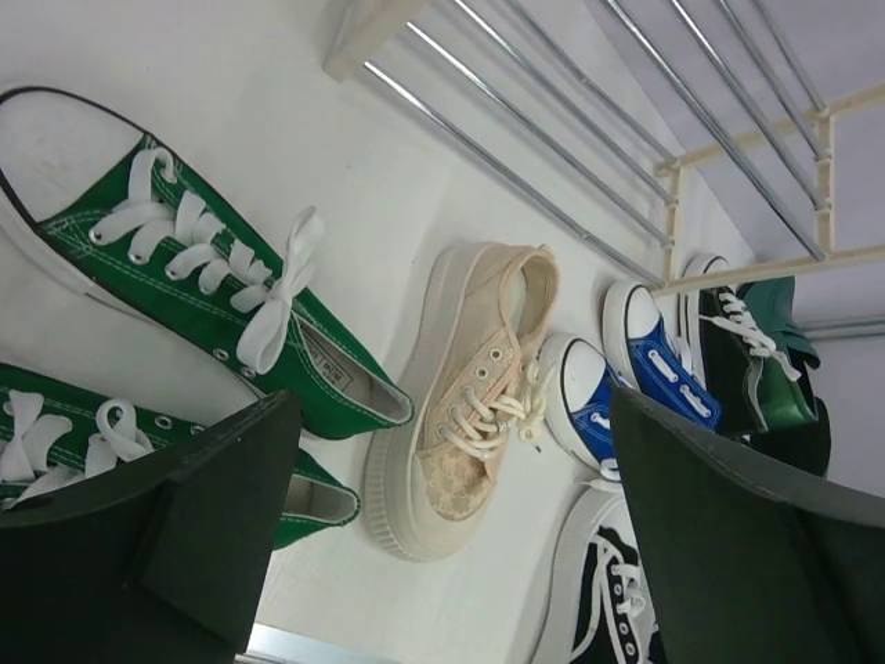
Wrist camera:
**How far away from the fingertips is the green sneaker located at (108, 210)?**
8.6 in

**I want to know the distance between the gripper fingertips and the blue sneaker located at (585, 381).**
14.3 in

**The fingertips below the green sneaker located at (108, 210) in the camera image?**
yes

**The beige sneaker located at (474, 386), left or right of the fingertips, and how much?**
0.6 in to the right

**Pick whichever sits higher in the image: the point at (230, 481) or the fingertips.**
the fingertips

